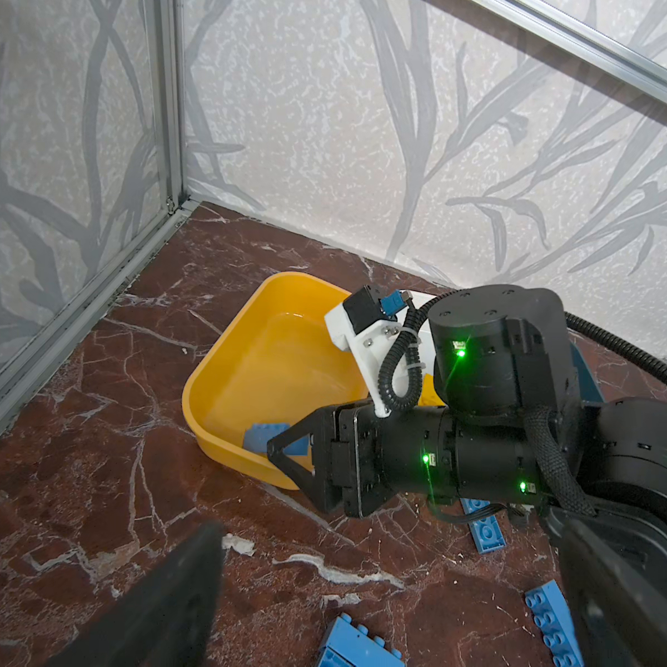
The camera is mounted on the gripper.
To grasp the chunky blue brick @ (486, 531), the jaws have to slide right.
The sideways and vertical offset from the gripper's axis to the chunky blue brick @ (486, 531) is 11.1 cm to the right and 28.4 cm down.
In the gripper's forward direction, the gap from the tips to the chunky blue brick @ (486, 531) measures 21.6 cm.
